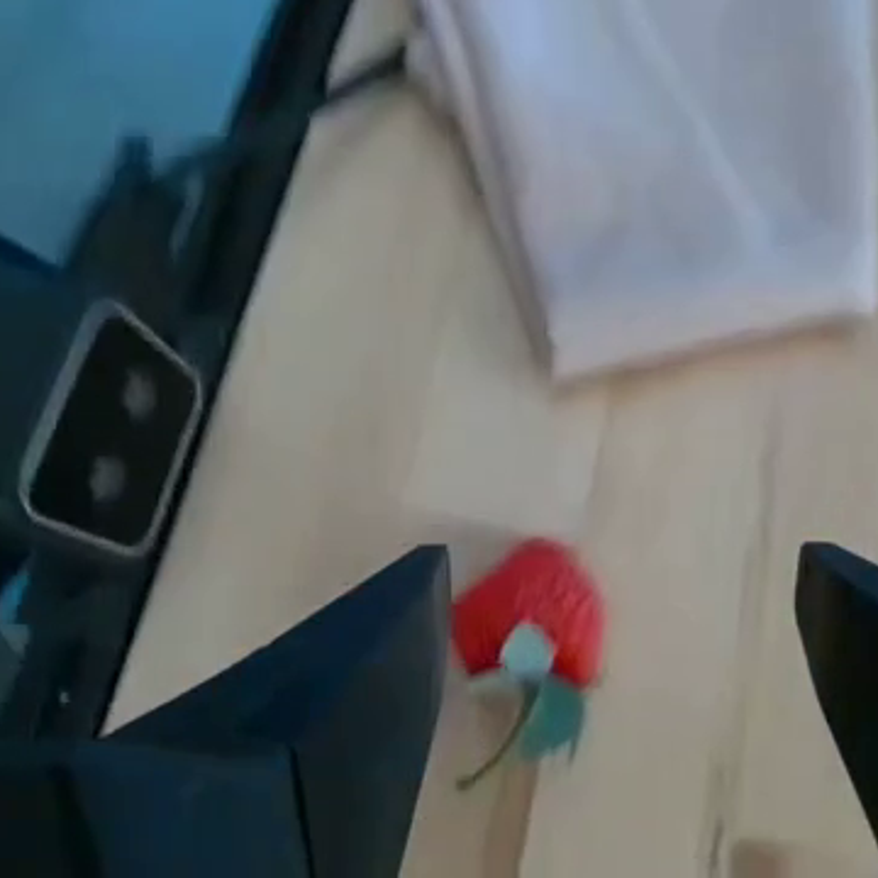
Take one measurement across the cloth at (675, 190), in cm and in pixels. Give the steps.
Actual span ≈ 10.5 cm
Edge pixels: (481, 190), (876, 190)
Span in pixels = 876 - 481 = 395 px
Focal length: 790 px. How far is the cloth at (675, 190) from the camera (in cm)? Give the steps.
Depth = focal length * actual span / span in pixels = 790 * 10.5 / 395 = 21.0 cm
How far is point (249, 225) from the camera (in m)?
0.200
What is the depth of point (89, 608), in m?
0.164
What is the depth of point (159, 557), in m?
0.174
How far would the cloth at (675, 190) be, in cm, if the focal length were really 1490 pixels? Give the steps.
Depth = focal length * actual span / span in pixels = 1490 * 10.5 / 395 = 39.6 cm
